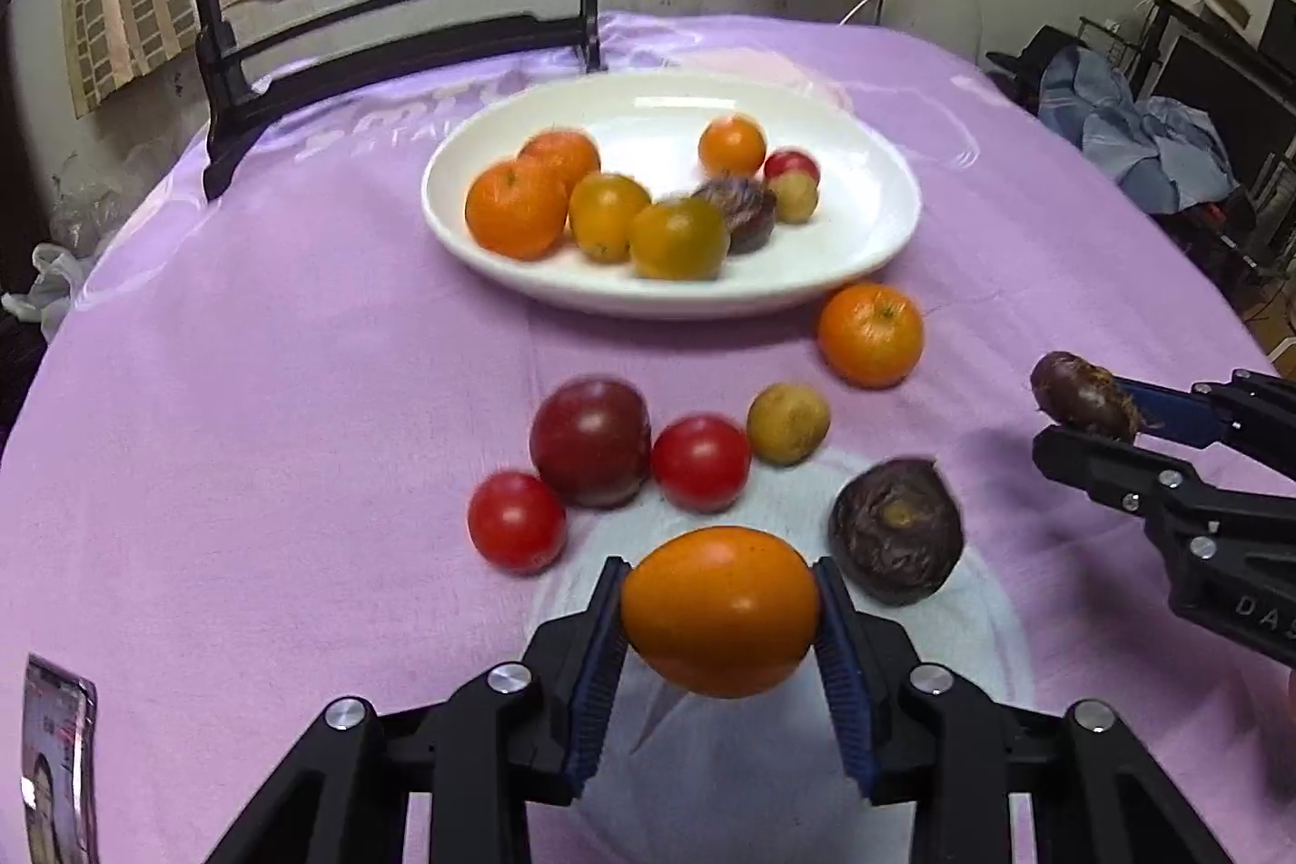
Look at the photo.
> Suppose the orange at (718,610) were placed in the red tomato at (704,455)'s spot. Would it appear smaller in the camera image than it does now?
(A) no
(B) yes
(B)
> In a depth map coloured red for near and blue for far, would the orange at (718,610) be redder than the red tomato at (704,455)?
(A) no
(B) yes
(B)
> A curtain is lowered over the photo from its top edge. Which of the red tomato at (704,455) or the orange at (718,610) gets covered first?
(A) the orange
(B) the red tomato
(B)
